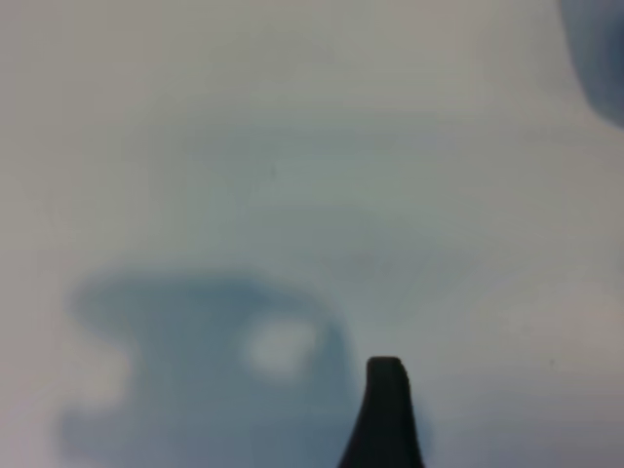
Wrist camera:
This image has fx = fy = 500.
Is the point at column 213, row 195 nearer than 49 cm to the camera or not? Answer: yep
Give me the depth of the point at column 519, row 70. Answer: 32.8 cm
So how far away from us is the point at column 581, row 232 in this picture? Answer: 28.8 cm
How much distance separates the camera from the point at column 252, row 286? Answer: 26.5 cm
i need the depth for the point at column 401, row 102 Answer: 31.4 cm
